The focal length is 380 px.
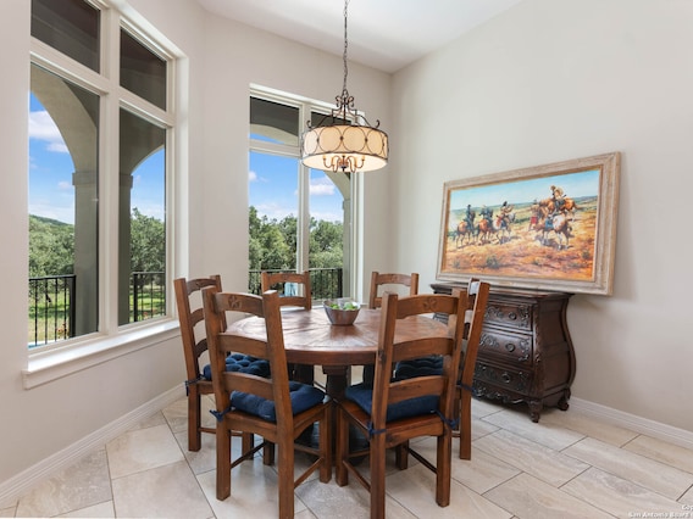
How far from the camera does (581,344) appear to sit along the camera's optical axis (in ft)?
9.64

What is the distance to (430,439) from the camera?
8.19 ft

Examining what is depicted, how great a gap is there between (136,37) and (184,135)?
2.53 feet

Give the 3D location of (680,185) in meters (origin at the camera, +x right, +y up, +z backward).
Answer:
(2.16, 0.48, -2.46)

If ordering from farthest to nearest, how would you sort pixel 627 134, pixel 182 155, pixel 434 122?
1. pixel 434 122
2. pixel 182 155
3. pixel 627 134

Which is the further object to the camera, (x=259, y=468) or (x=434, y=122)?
(x=434, y=122)

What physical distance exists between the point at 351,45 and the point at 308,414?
12.2 feet

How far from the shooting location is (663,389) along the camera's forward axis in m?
2.53

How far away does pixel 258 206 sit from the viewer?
3.89 metres

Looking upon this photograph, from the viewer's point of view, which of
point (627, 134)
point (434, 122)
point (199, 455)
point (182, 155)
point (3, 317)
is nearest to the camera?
point (3, 317)

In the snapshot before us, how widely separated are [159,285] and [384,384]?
7.89ft

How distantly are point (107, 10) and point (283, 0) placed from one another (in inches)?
54.7

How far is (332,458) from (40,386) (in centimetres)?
161

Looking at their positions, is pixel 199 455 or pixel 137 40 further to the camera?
pixel 137 40

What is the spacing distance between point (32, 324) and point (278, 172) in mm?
2577

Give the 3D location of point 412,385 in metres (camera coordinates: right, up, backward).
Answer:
(0.29, -0.56, -1.66)

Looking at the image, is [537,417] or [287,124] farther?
[287,124]

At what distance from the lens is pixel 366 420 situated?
1.72 meters

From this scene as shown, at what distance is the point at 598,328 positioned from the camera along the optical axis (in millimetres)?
2843

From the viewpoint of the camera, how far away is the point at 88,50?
2475mm

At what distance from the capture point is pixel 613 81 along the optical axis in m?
2.76

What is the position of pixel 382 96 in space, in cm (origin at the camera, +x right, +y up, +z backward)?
(44, 199, -460)

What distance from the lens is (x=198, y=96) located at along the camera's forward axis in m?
3.35
